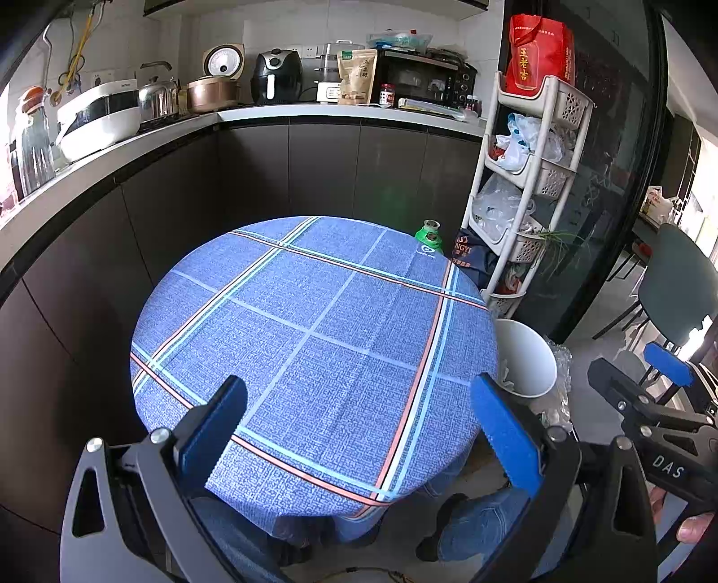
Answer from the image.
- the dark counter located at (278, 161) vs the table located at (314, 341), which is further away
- the dark counter
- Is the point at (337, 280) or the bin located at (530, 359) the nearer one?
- the point at (337, 280)
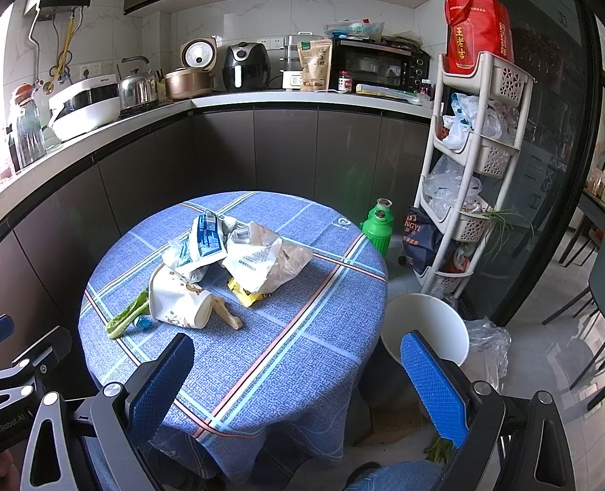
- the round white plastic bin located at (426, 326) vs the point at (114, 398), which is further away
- the round white plastic bin located at (426, 326)
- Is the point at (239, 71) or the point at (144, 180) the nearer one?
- the point at (144, 180)
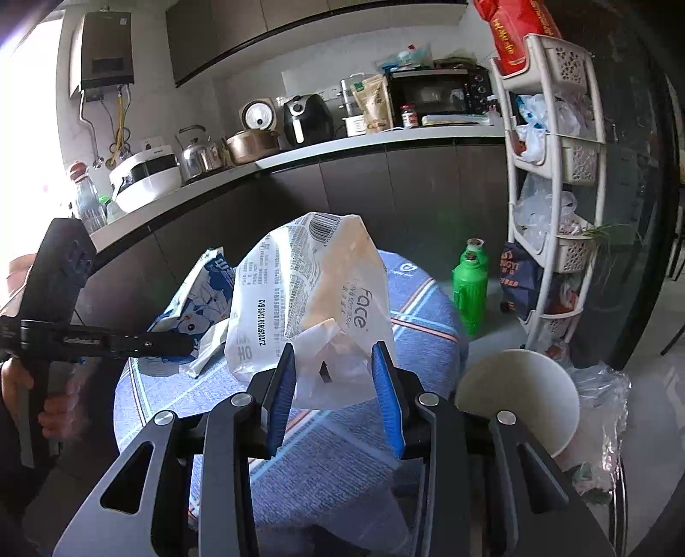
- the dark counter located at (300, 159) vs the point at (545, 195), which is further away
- the dark counter located at (300, 159)
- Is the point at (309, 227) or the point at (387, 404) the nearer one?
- the point at (387, 404)
